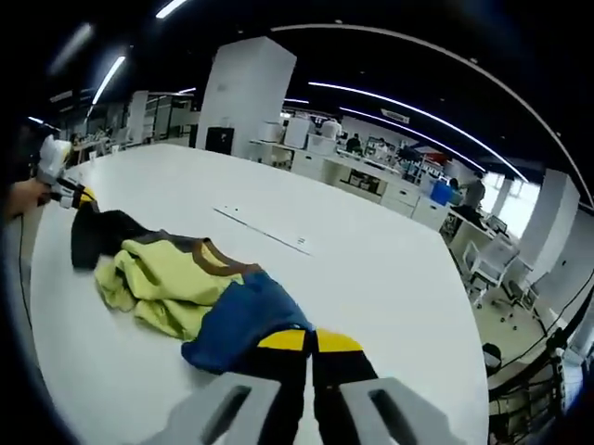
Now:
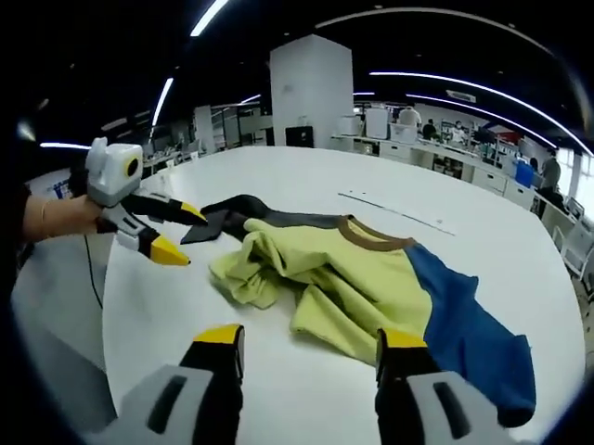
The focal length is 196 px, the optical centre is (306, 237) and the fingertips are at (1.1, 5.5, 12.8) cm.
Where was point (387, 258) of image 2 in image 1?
[224, 282]
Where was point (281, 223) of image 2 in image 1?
[149, 241]
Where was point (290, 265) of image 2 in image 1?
[144, 283]
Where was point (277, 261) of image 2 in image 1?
[131, 281]
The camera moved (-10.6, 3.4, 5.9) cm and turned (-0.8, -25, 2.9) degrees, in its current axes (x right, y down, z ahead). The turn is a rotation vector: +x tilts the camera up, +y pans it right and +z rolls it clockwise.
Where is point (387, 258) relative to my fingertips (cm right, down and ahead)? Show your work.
Match in image 1: (224, 282)
Lens distortion: too large to triangulate
Depth by eye ~ 25.5 cm
Right of the camera ~ 11.3 cm
Down from the camera ~ 2.9 cm
From the fingertips = (right, down, depth) - fingertips = (11.3, 2.9, 25.5) - (1.1, 5.5, 12.8) = (10.2, -2.6, 12.7) cm
Between the fingers? no
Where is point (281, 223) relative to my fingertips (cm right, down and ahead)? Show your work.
Match in image 1: (149, 241)
Lens distortion: too large to triangulate
Depth by eye ~ 35.1 cm
Right of the camera = (x - centre x) * depth / focal length = (281 - 306) * 35.1 / 196 = -4.5 cm
Down from the camera = (y - centre y) * depth / focal length = (223 - 237) * 35.1 / 196 = -2.5 cm
From the fingertips = (right, down, depth) - fingertips = (-4.5, -2.5, 35.1) - (1.1, 5.5, 12.8) = (-5.6, -8.0, 22.3) cm
Between the fingers? no
